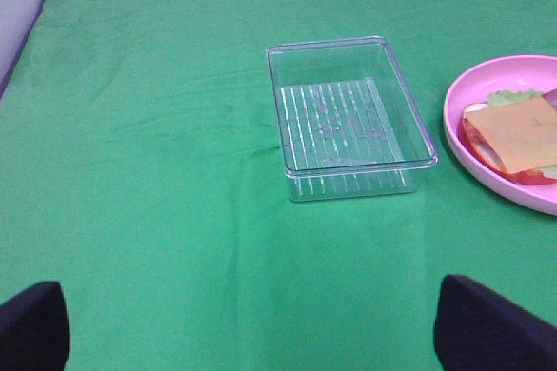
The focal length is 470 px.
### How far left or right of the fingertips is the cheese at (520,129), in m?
right: 0.260 metres

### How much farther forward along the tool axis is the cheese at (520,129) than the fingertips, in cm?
33.3 centimetres

